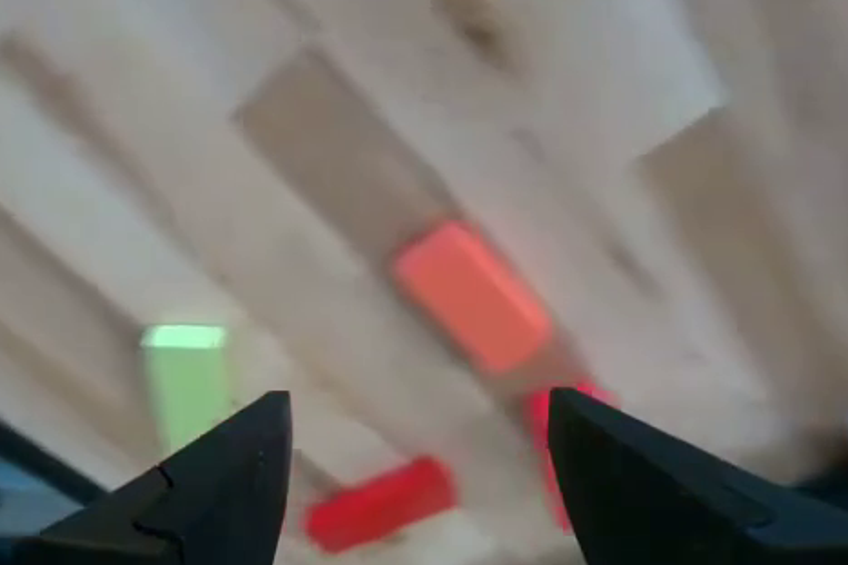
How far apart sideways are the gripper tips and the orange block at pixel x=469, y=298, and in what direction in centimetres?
2.6 centimeters right
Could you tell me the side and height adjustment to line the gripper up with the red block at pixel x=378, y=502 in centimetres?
0.8 centimeters left, 13.4 centimeters down
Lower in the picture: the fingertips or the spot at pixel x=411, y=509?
The spot at pixel x=411, y=509
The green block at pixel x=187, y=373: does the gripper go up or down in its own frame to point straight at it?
Down
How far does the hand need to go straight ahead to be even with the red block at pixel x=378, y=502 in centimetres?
Around 14.3 centimeters
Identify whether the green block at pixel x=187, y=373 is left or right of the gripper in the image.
Left
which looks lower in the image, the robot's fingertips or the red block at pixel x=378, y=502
The red block at pixel x=378, y=502
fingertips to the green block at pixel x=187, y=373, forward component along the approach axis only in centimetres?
Around 12.3 centimeters
